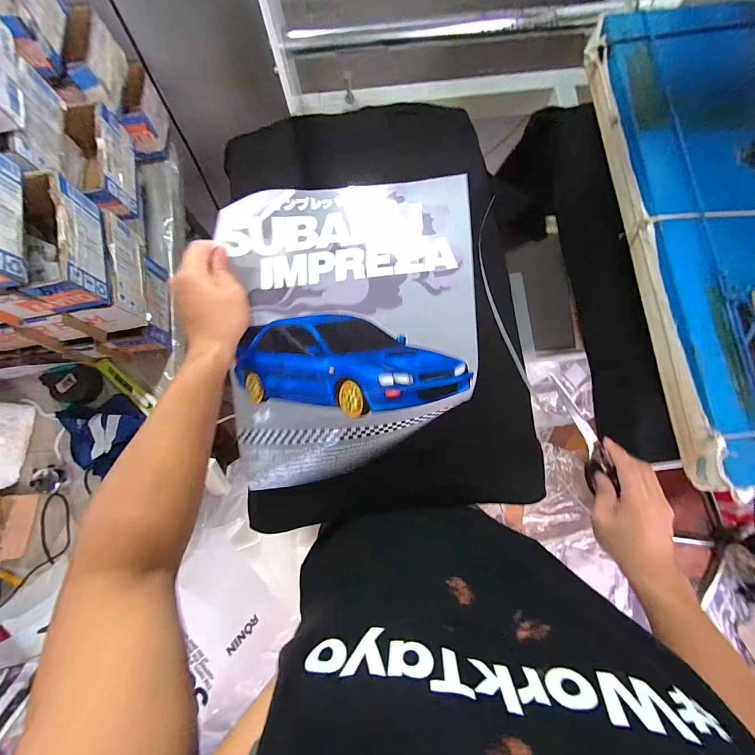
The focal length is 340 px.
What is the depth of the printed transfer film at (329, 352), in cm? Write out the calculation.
Edge pixels: (341, 187), (341, 474)
Actual size ≈ 34.2 cm
Size in pixels = 474 - 187 = 287 px
Depth = focal length × actual size / size in pixels = 340 × 34.2 / 287 = 40.5 cm
